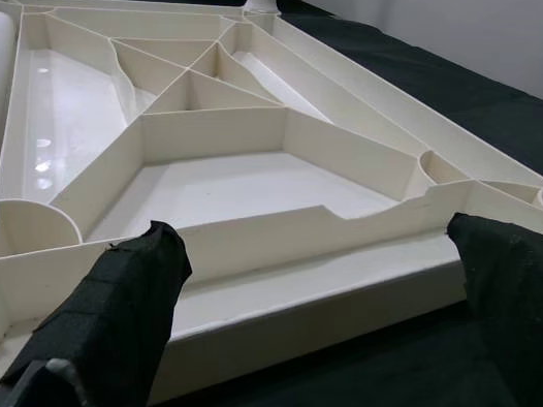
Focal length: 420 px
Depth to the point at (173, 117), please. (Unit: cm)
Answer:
26.7 centimetres
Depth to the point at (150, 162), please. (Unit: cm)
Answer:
27.1 centimetres
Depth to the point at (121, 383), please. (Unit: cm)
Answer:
6.8 centimetres
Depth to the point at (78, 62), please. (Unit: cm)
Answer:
39.1 centimetres
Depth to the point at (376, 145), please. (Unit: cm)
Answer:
26.8 centimetres
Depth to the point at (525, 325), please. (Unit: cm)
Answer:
7.2 centimetres
